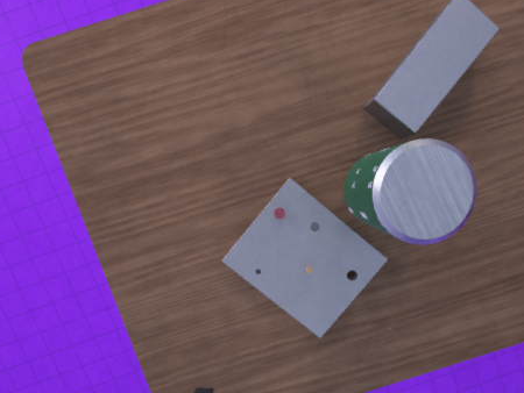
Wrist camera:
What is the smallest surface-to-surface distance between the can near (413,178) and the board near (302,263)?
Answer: Around 1 cm.
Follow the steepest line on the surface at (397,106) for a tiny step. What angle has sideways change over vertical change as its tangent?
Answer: Around 90°.
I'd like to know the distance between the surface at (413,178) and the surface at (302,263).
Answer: Around 15 cm.
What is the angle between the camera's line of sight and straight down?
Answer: Around 3°.
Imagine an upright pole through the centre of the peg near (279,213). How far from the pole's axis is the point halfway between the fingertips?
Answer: Around 6 cm.
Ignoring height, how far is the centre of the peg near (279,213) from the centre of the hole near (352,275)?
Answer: Around 9 cm.
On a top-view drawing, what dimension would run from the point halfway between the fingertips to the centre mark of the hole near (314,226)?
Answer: Around 5 cm.
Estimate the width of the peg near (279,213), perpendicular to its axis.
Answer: Around 1 cm.
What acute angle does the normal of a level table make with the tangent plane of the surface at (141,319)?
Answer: Around 90°.
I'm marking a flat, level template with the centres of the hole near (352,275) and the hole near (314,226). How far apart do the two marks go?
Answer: Around 6 cm.
